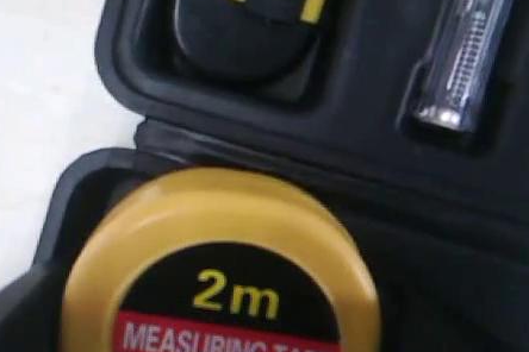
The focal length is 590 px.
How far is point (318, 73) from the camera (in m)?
0.128
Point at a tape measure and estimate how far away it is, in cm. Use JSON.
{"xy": [221, 326], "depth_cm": 10.9}
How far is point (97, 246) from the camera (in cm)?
10.7
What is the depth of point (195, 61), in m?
0.131
